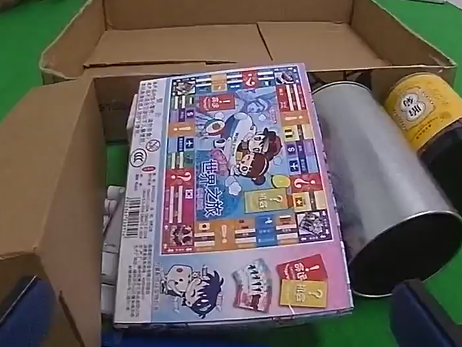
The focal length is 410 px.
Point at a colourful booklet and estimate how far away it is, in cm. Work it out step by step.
Location: (229, 227)
Endpoints: (124, 209), (329, 189)
Size in pixels = √((329 − 124)² + (209 − 189)²) = 206 px
Physical size ≈ 12.8 cm
Distance from the camera = focal length × physical size / size in pixels = 410 × 12.8 / 206 = 25.5 cm
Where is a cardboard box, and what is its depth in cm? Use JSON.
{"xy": [126, 37], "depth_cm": 65.3}
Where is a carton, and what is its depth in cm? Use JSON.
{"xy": [24, 207], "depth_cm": 15.7}
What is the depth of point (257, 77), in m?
0.300
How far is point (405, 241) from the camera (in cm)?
24.9
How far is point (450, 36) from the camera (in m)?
0.743
